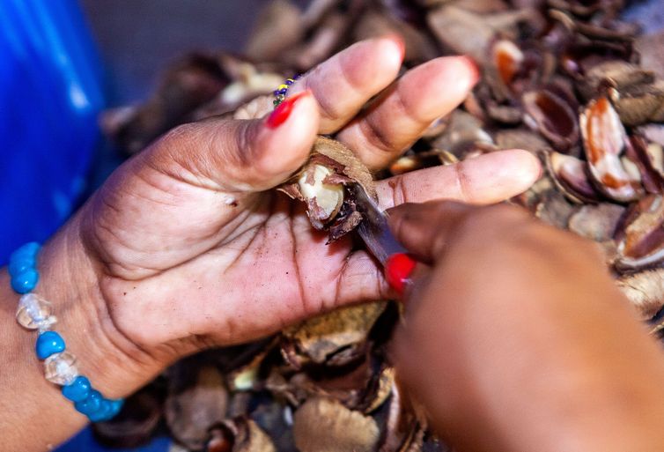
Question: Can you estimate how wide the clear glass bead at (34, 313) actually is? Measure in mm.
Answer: Looks like 11 millimeters.

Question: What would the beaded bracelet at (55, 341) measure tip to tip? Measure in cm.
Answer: Probably 6.2 centimeters.

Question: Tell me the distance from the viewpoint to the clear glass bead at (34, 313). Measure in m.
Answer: 0.292 meters, roughly.

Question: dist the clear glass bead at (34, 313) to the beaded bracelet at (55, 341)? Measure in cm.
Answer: Just about 1.2 centimeters.

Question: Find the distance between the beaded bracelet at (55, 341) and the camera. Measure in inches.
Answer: It's roughly 11.4 inches from the lens.

